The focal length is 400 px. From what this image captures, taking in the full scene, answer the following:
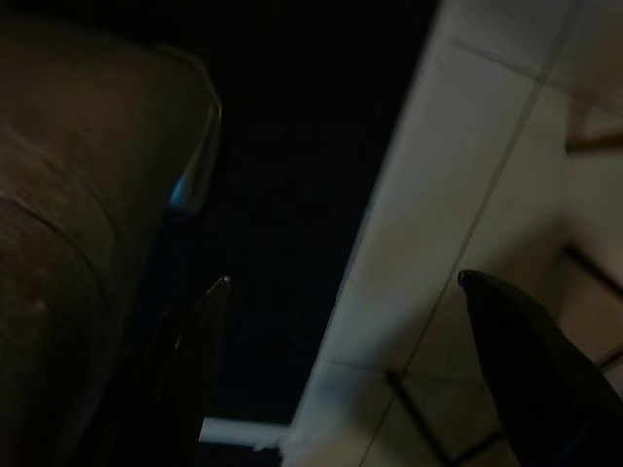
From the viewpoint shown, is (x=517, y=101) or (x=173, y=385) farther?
(x=517, y=101)

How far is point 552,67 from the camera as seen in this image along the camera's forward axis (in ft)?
2.081

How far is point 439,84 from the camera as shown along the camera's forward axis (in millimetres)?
614

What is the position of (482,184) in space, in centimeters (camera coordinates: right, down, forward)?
(29.8, -8.0, 69.6)

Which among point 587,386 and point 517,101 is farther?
point 517,101

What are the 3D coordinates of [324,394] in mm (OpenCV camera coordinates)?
(23, 342, 816)

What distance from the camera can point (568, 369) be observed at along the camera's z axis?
71 mm

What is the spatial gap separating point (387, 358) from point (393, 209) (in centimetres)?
32.3

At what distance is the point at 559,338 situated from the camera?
7.8cm

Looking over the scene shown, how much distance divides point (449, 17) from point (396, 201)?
292 mm

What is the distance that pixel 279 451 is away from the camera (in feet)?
2.575

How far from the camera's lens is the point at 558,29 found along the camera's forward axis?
61.5 centimetres

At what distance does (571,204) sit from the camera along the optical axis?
0.751 meters

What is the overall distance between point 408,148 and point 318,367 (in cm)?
45.6

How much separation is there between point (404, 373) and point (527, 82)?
1.993 ft

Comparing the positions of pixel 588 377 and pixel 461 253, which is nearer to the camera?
pixel 588 377

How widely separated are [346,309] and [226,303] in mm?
670

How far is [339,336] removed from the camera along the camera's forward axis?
0.775m

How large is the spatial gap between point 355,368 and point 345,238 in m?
0.344

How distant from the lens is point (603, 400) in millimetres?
66

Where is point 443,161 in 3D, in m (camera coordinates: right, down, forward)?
(0.219, -0.115, 0.664)
